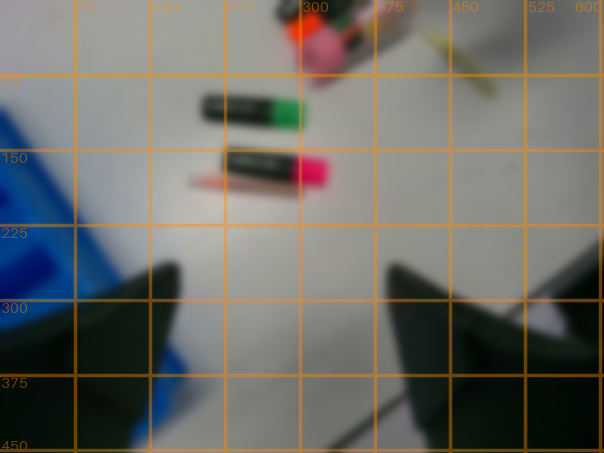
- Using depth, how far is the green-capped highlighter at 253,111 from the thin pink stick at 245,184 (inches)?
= 2.9
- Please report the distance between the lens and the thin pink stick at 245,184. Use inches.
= 14.8
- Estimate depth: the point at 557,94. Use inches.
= 16.4
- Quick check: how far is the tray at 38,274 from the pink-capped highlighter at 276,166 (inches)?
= 9.8
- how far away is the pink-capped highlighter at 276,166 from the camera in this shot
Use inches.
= 14.6
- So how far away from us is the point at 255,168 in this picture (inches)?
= 14.6
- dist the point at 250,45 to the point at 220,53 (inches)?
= 1.3
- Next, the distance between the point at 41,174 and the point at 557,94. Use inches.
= 21.9
